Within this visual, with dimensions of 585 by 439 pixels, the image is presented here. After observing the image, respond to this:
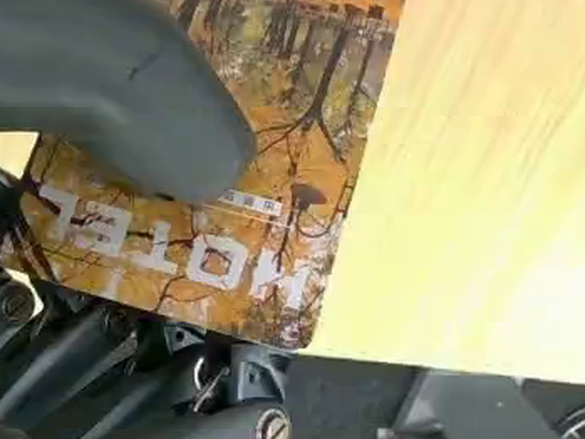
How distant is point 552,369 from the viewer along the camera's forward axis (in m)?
0.43

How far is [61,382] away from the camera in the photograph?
0.403ft

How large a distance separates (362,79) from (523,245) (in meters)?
0.26

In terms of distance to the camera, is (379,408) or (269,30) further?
(379,408)

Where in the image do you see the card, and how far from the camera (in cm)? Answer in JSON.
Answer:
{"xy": [292, 84], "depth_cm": 12.8}

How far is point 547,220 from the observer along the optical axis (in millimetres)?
368

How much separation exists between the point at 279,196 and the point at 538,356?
0.34 meters

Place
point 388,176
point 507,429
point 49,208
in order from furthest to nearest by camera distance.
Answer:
point 507,429
point 388,176
point 49,208

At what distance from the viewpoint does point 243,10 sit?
0.429 ft

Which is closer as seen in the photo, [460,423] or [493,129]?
[493,129]

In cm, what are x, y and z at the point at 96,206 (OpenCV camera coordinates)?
(-3.4, -0.2, 12.3)

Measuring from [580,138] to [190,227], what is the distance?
0.28m

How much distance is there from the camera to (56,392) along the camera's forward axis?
0.12m

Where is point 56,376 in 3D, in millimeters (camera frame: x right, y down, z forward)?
(-42, 27, 123)

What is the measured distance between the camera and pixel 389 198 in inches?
12.46

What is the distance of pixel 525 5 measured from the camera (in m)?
0.30

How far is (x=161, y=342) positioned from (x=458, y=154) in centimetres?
22.2

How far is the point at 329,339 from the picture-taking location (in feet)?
1.11
